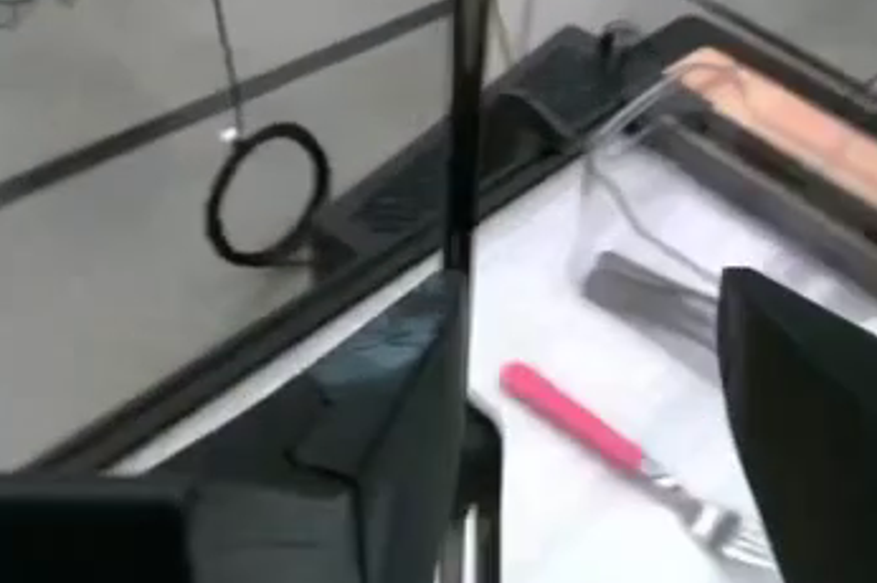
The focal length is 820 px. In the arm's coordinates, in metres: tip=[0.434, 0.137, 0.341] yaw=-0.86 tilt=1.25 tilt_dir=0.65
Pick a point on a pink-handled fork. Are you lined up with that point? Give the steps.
Pink-handled fork: pixel (728, 533)
Spot straight below the gripper: below the image
Error right in the image ≈ 0.169 m
Error up in the image ≈ 0.150 m
Image right, in the arm's axes = (cos(yaw), sin(yaw)) = (cos(-0.86), sin(-0.86)) = (0.652, -0.758)
Image up, in the arm's axes = (-sin(yaw), cos(yaw)) = (0.758, 0.652)
Move = error right * image right + error up * image up = 0.169 * (0.652, -0.758) + 0.150 * (0.758, 0.652) = (0.224, -0.030) m
New position = tip + move = (0.434, 0.137) + (0.224, -0.030) = (0.658, 0.107) m
Length of the move = sqrt(0.224^2 + (-0.030)^2) = 0.226 m
Lined up (within 0.02 m)? 0.226 >= 0.02, so no
